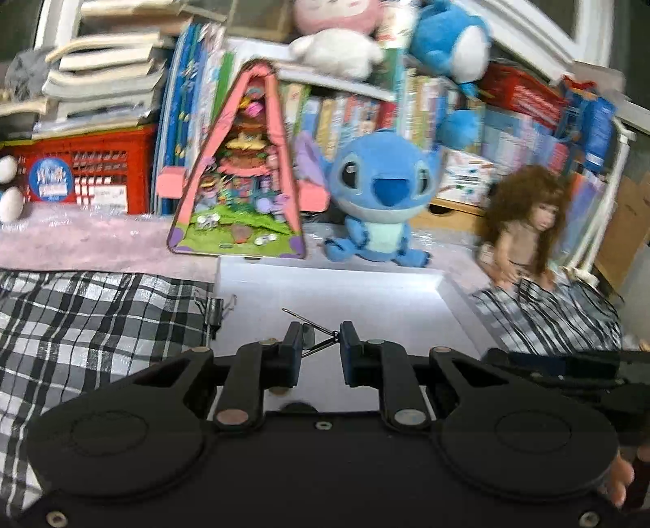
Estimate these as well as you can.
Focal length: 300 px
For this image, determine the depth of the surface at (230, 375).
77 millimeters
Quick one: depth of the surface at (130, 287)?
274 millimeters
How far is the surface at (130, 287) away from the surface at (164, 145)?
225 millimeters
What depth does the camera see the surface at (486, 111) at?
560 millimeters
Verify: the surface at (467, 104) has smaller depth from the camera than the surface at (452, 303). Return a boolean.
False
